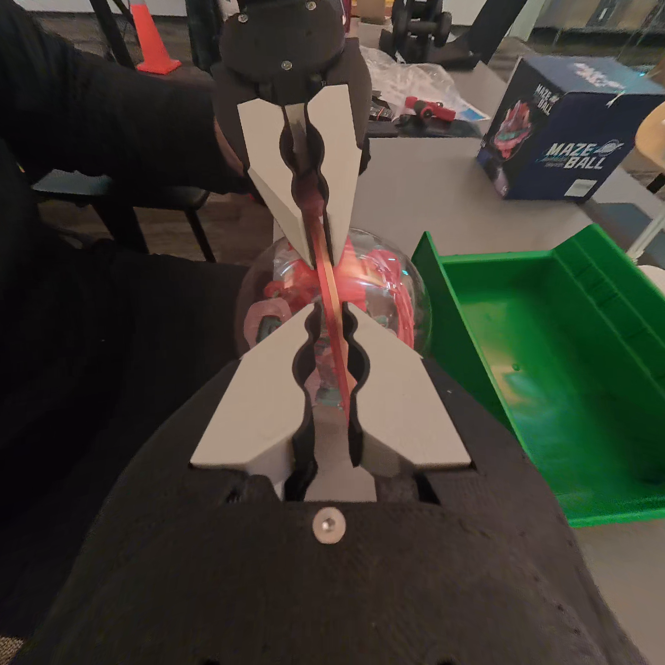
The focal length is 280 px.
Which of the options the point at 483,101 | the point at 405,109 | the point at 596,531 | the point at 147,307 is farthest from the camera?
the point at 483,101

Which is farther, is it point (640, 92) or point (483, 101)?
point (483, 101)

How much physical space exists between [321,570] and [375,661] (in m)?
0.01

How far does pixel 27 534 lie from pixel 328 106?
429mm

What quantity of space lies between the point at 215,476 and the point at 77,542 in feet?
1.11

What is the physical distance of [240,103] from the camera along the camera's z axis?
15.9 centimetres

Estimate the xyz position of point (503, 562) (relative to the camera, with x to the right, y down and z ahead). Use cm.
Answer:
(2.8, 3.7, 4.5)

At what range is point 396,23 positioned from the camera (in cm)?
89.0

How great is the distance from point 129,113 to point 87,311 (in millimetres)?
206

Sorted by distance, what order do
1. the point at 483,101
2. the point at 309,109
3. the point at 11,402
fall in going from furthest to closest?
the point at 483,101
the point at 11,402
the point at 309,109

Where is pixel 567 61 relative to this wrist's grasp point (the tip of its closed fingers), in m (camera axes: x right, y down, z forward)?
(0.395, -0.441, 0.318)

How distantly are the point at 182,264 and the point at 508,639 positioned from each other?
49.7 centimetres

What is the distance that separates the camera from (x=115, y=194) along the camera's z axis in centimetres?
37.7

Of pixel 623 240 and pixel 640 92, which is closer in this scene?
pixel 640 92

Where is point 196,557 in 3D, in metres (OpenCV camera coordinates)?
(-0.022, 0.037, 0.045)

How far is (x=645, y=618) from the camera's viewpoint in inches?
8.75

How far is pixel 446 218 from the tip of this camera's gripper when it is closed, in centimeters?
44.1

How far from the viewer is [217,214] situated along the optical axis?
157.7 centimetres

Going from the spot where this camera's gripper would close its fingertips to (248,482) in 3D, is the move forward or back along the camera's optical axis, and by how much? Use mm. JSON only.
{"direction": "back", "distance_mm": 93}

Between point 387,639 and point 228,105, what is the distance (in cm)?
22.0

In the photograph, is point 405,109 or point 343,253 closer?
point 343,253

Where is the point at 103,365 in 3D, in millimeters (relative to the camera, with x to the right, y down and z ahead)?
(-238, 34, 290)

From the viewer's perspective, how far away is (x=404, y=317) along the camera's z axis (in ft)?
0.57

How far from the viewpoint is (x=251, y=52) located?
0.16m

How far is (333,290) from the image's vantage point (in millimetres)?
147

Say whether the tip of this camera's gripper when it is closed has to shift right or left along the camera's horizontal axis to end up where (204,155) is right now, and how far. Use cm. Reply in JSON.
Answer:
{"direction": "left", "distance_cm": 13.5}

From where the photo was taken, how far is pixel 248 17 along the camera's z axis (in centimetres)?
16.3
